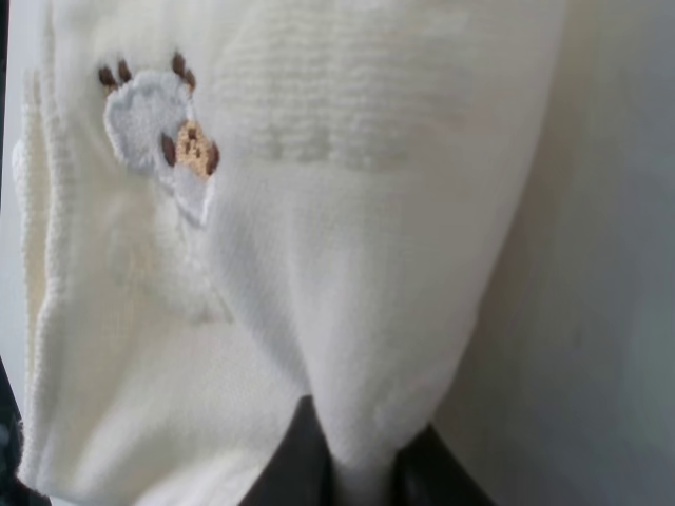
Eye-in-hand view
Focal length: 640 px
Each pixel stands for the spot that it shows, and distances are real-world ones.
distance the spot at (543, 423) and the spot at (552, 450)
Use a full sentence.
A straight line from the spot at (543, 423) to the spot at (552, 450) would be 0.4 cm long.
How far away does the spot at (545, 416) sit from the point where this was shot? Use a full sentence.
Measured from the camera, the spot at (545, 416) is 10.4 cm away.
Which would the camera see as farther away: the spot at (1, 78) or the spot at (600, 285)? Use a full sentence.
Of the pair the spot at (1, 78) and the spot at (600, 285), the one farther out is the spot at (1, 78).
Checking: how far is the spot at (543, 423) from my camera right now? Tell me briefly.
The depth of the spot at (543, 423) is 10.4 cm.
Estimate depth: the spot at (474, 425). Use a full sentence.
The photo places the spot at (474, 425) at a depth of 11.6 cm.
